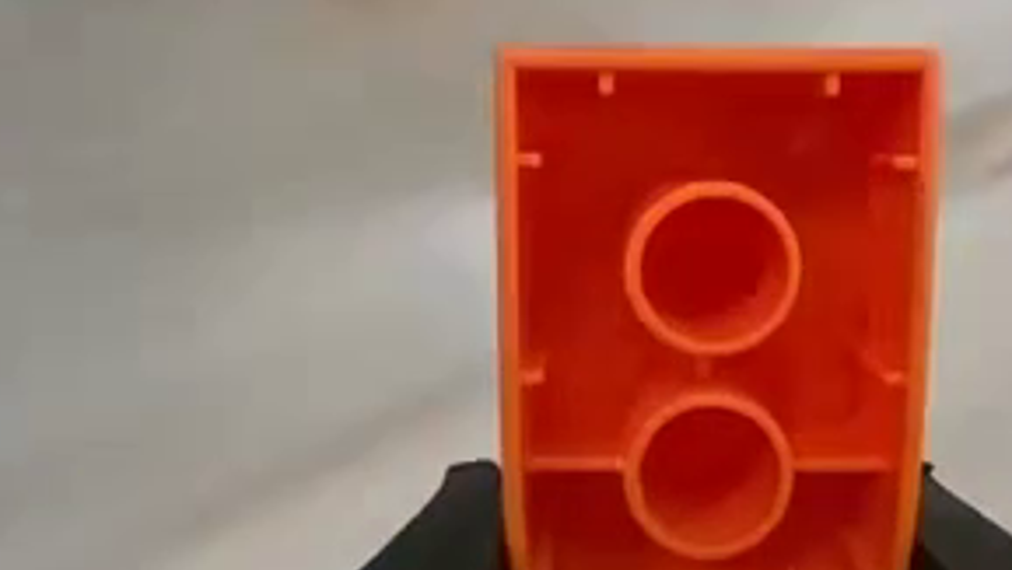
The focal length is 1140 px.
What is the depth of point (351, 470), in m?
0.256
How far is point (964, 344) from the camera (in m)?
0.279
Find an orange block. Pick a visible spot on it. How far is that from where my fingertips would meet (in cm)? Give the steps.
Where the fingertips would meet: at (703, 516), depth ≈ 11.0 cm
Orange block: at (716, 379), depth ≈ 8.7 cm
Ahead = object depth - fingertip depth = 8.7 - 11.0 = -2.3 cm
Right of the fingertips ≈ -0.1 cm
Down from the fingertips ≈ -1.4 cm
Total distance = √(ahead² + right² + down²) = √((-2.3)² + (-0.1)² + (-1.4)²) = 2.7 cm
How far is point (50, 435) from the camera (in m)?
0.241
